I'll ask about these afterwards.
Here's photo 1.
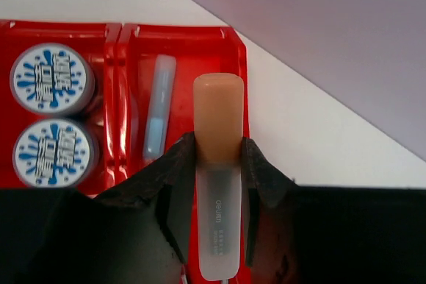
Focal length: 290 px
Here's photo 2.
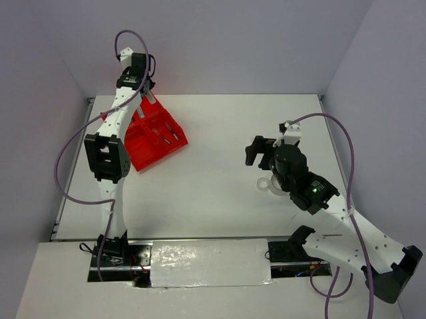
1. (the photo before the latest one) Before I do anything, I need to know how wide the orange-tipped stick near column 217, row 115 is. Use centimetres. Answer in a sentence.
To grasp the orange-tipped stick near column 217, row 115, the gripper must open about 2.4 cm.
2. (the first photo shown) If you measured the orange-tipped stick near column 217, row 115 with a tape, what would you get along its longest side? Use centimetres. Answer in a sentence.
The physical length of the orange-tipped stick near column 217, row 115 comes to roughly 4.5 cm.
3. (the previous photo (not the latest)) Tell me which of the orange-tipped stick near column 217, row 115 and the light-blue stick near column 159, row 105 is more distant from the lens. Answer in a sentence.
Of the orange-tipped stick near column 217, row 115 and the light-blue stick near column 159, row 105, the more remote from the camera is the light-blue stick.
